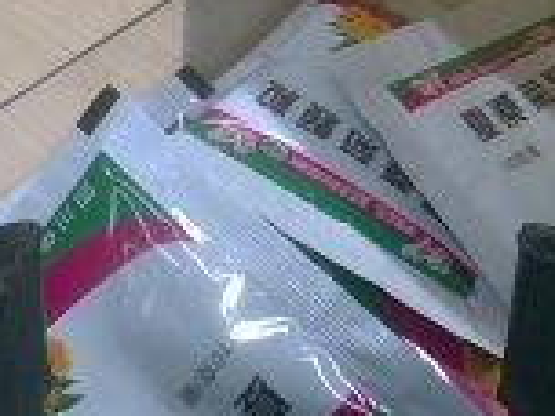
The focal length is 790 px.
<question>For this image, is the camera closer to the spot at (x=352, y=395) or not, when compared with the spot at (x=436, y=202)?
A. Yes
B. No</question>
<answer>A.</answer>
<question>Give me the depth of the spot at (x=323, y=176).
A. 25.9 in
B. 5.6 in
C. 12.1 in
D. 2.6 in</question>
<answer>B.</answer>
<question>Which is the far one, the top sachet at (x=279, y=330) or the spot at (x=356, y=45)?
A. the top sachet at (x=279, y=330)
B. the spot at (x=356, y=45)</question>
<answer>B.</answer>
<question>The spot at (x=268, y=187) is less than 4 in from camera, true?
A. No
B. Yes</question>
<answer>A.</answer>
<question>Tell me the distance between the camera and the spot at (x=399, y=352).
A. 5.0 in
B. 7.2 in</question>
<answer>A.</answer>
<question>What's the distance to the spot at (x=169, y=144) from the camera position?
A. 5.3 in
B. 3.3 in</question>
<answer>A.</answer>
<question>What distance separates the top sachet at (x=279, y=330) from the spot at (x=356, y=45)?
A. 1.8 in
B. 5.4 in
C. 2.6 in
D. 3.8 in</question>
<answer>C.</answer>
<question>Distance of the spot at (x=436, y=202) relative to the spot at (x=169, y=144)?
A. 1.3 in
B. 1.9 in
C. 2.8 in</question>
<answer>B.</answer>
